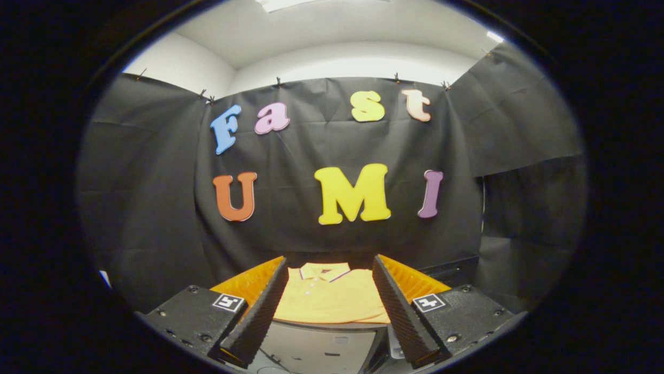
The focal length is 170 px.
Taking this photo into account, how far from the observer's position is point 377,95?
0.83 metres

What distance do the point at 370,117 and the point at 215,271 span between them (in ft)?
4.68

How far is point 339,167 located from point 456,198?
711 mm

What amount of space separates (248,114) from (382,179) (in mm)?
860

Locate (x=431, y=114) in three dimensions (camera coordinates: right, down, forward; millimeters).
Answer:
(599, -509, 829)

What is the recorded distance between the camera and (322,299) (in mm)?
328

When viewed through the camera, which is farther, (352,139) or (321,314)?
(352,139)

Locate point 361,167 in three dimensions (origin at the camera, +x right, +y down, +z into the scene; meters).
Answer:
(0.143, -0.110, 0.822)

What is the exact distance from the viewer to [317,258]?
2.732 ft

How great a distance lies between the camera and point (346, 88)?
2.738 ft

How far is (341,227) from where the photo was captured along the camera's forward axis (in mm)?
824

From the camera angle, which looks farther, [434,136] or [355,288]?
[434,136]

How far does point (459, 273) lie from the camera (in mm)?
413

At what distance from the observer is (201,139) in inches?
32.71

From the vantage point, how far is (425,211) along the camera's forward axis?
0.84 m

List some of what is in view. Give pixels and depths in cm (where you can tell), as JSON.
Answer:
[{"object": "black cloth wall", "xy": [329, 151], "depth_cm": 82.4}, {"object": "polo shirt", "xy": [329, 299], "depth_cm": 32.7}, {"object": "pale grey washing machine", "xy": [318, 347]}]

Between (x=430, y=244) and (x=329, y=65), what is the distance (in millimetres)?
1498
